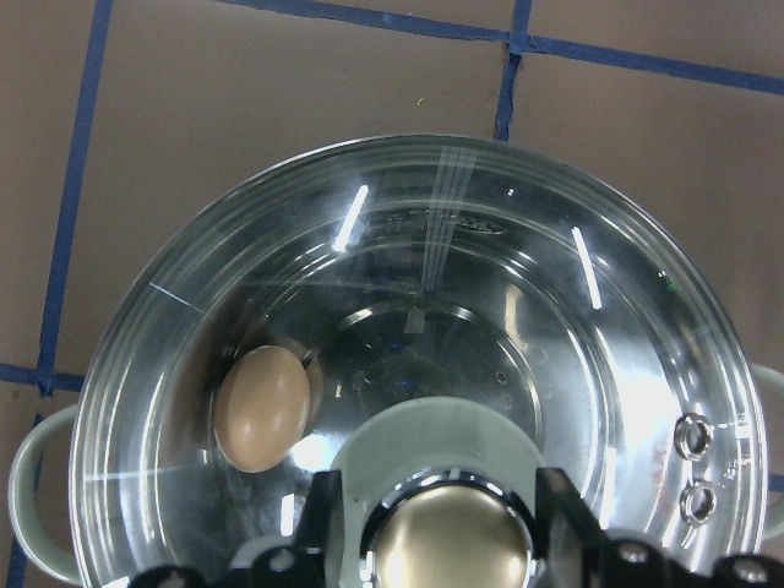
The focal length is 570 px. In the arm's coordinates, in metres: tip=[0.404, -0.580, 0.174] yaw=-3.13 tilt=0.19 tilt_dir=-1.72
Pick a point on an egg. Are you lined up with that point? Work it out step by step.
Egg: at (262, 404)
Spot straight below the gripper: (436, 499)
Offset right in the image ≈ -0.069 m
Offset up in the image ≈ 0.016 m
Image right, in the arm's axes = (cos(yaw), sin(yaw)) = (cos(-3.13), sin(-3.13)) = (-1.000, -0.012)
Image up, in the arm's axes = (-sin(yaw), cos(yaw)) = (0.012, -1.000)
Move = offset right × image right + offset up × image up = -0.069 × (-1.000, -0.012) + 0.016 × (0.012, -1.000) = (0.069, -0.015) m
Target = tip + move = (0.404, -0.580) + (0.069, -0.015) = (0.473, -0.595) m
Length of the move = √(0.069² + (-0.015)²) = 0.071 m
Lined up (within 0.02 m)? 0.071 ≥ 0.02, so no
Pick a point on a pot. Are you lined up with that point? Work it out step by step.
Pot: at (461, 268)
Spot straight below the gripper: (436, 499)
Offset right in the image ≈ 0.024 m
Offset up in the image ≈ 0.077 m
Image right, in the arm's axes = (cos(yaw), sin(yaw)) = (cos(-3.13), sin(-3.13)) = (-1.000, -0.012)
Image up, in the arm's axes = (-sin(yaw), cos(yaw)) = (0.012, -1.000)
Move = offset right × image right + offset up × image up = 0.024 × (-1.000, -0.012) + 0.077 × (0.012, -1.000) = (-0.023, -0.077) m
Target = tip + move = (0.404, -0.580) + (-0.023, -0.077) = (0.381, -0.657) m
Length of the move = √((-0.023)² + (-0.077)²) = 0.080 m
Lined up (within 0.02 m)? 0.080 ≥ 0.02, so no
